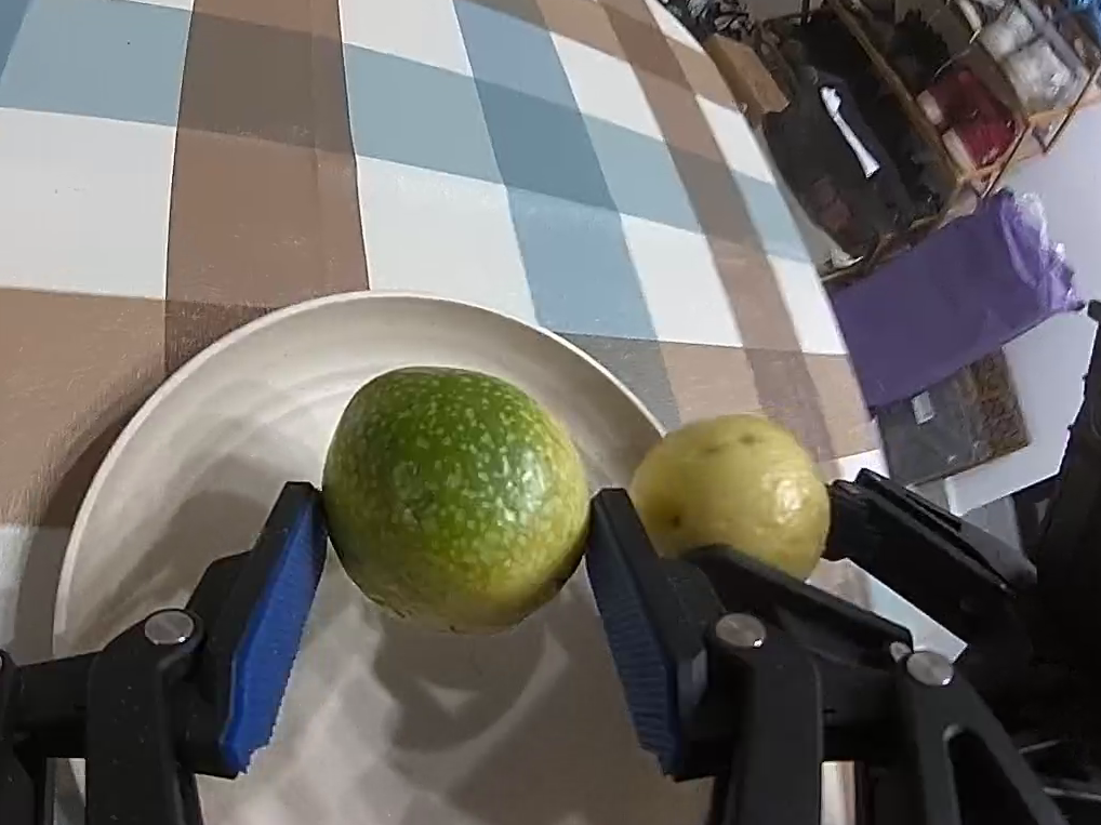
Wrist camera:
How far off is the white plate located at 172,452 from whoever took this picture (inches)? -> 5.6 in.
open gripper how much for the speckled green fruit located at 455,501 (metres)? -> 0.047 m.
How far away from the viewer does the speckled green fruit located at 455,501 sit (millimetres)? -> 104 mm.
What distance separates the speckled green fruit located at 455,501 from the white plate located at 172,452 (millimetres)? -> 75 mm.
